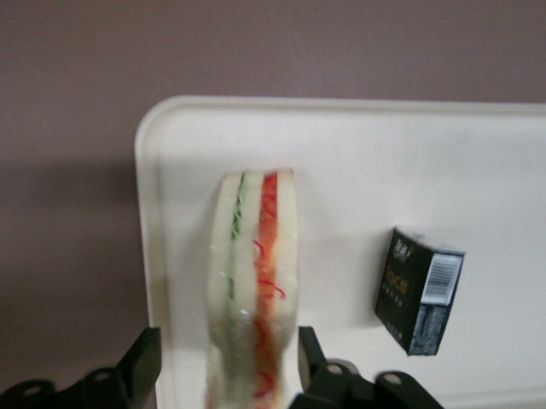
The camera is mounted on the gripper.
Q1. Is the surface at (120, 172) nearer the camera than the surface at (229, 223) is?
A1. no

Q2. Is the surface at (51, 354) nearer the camera than the surface at (30, 51) is?
A2. no

Q3. What's the depth to the surface at (96, 251) in cm? Just the number.
A3. 23.1

